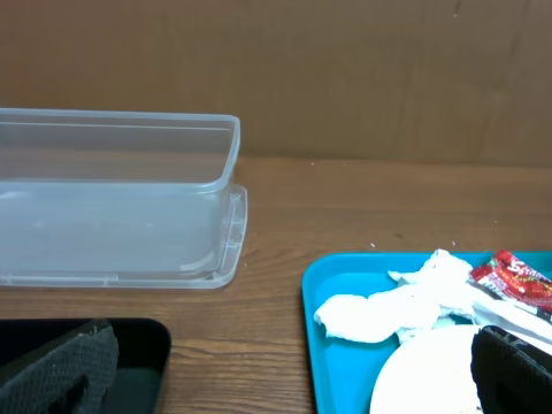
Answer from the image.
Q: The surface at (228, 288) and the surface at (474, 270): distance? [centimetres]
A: 23.0 cm or so.
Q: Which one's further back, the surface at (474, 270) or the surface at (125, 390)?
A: It would be the surface at (474, 270).
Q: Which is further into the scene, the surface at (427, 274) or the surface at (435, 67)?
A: The surface at (435, 67) is the more distant one.
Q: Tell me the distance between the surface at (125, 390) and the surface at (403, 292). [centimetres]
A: Somewhere around 21.9 cm.
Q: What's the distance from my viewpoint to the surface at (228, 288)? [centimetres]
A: Approximately 34.8 cm.
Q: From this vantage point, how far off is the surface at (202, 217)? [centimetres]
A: That's 31.9 cm.
